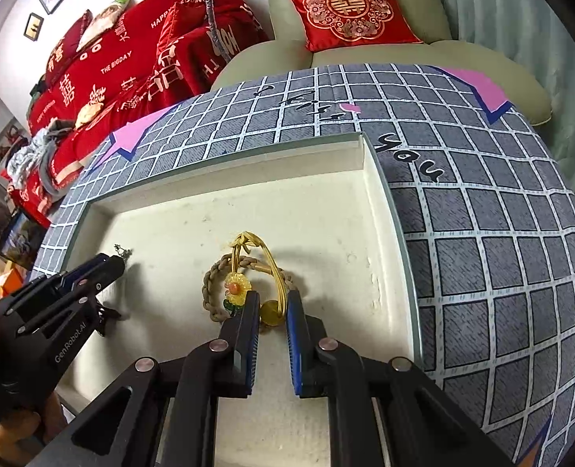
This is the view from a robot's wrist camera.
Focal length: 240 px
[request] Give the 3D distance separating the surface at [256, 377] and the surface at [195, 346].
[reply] 4.5 cm
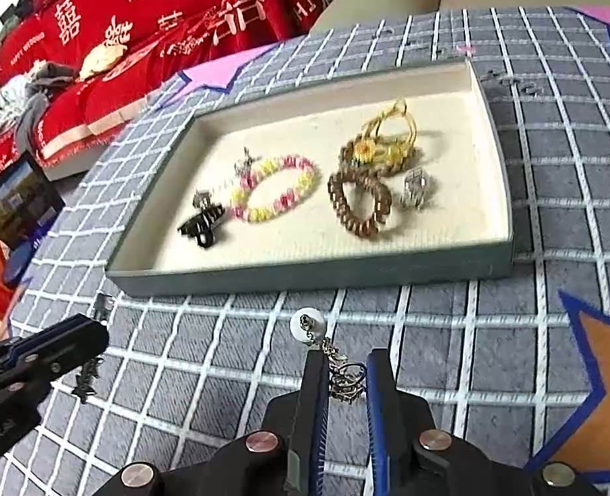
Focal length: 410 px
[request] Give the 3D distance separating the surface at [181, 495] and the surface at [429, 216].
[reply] 22.6 cm
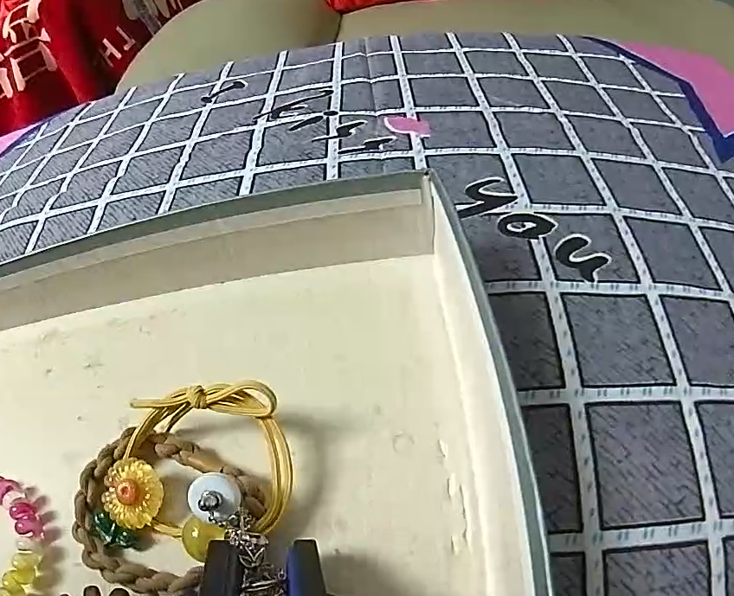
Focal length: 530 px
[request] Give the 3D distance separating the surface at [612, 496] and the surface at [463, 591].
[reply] 4.9 cm
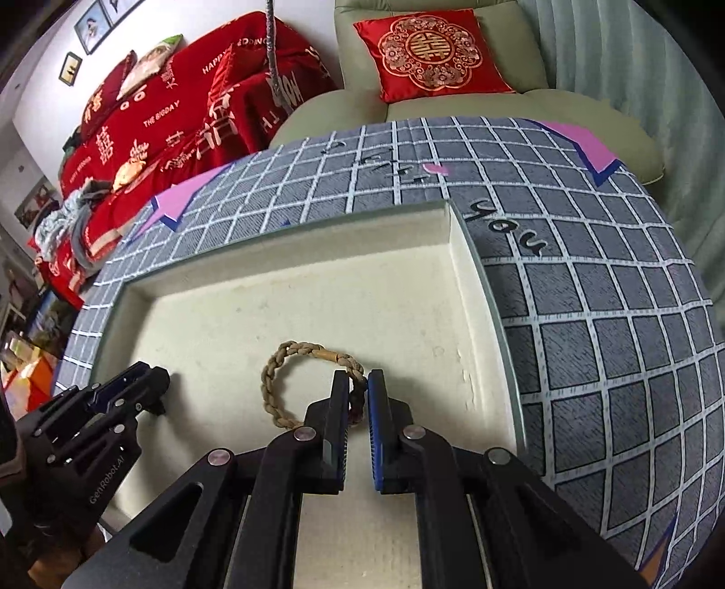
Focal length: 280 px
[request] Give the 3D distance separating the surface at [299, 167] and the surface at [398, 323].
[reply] 22.3 cm
